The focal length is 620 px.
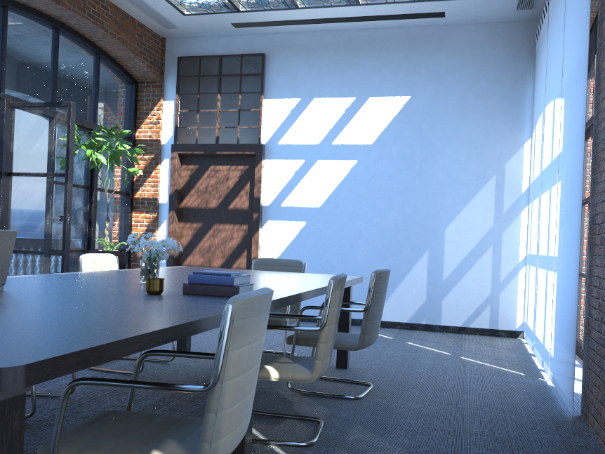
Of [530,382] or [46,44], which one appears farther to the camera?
[46,44]

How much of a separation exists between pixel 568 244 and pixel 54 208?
5007mm

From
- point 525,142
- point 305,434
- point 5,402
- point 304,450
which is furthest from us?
point 525,142

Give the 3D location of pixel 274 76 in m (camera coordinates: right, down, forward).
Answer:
(-0.40, -2.10, 8.76)

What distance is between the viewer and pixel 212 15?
26.9ft

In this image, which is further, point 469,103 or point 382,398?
point 469,103

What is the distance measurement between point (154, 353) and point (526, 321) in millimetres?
5946

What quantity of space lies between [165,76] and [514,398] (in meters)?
6.80

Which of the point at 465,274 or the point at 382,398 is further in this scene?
the point at 465,274

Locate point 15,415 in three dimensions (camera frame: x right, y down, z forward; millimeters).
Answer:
(-654, 428, 1402)

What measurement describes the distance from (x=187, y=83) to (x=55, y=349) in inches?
315

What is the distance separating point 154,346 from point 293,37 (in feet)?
24.6

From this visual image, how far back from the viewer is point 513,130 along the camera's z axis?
26.0ft

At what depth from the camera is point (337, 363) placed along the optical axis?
5434 millimetres

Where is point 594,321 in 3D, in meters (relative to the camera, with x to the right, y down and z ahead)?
(1.83, 0.60, 3.90)

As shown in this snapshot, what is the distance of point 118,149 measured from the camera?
8.34m

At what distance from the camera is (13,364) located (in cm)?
130

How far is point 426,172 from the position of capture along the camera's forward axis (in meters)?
8.17

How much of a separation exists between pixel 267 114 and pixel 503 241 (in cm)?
362

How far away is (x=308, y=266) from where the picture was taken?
336 inches

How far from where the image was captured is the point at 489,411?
4192 millimetres

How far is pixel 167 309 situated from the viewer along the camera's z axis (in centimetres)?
240

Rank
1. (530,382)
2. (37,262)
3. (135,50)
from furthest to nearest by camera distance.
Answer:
(135,50) > (37,262) > (530,382)
